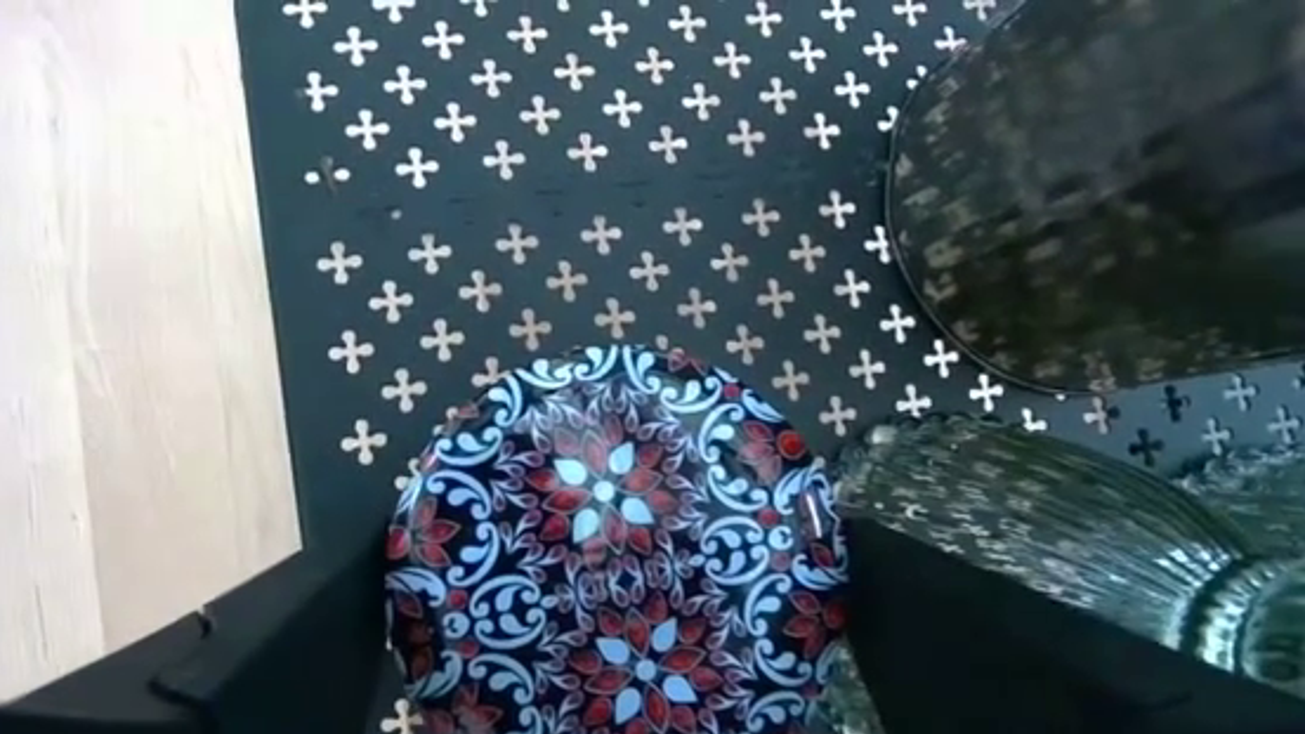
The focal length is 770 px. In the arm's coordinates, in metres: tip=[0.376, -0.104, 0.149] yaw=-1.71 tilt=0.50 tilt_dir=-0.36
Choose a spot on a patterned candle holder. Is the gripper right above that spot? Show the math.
Patterned candle holder: at (612, 579)
Where the gripper would land: (625, 550)
Error right in the picture: about -0.005 m
Error up in the picture: about -0.004 m
Picture right, in the arm's axes = (cos(yaw), sin(yaw)) = (cos(-1.71), sin(-1.71)) = (-0.139, -0.990)
Picture up, in the arm's axes = (-sin(yaw), cos(yaw)) = (0.990, -0.139)
Move = error right * picture right + error up * picture up = -0.005 * (-0.139, -0.990) + (-0.004) * (0.990, -0.139) = (-0.003, 0.006) m
Goal = tip + move = (0.376, -0.104) + (-0.003, 0.006) = (0.373, -0.098) m
Distance to move = sqrt((-0.003)^2 + 0.006^2) = 0.007 m
Lined up (within 0.02 m)? 0.007 < 0.02, so yes
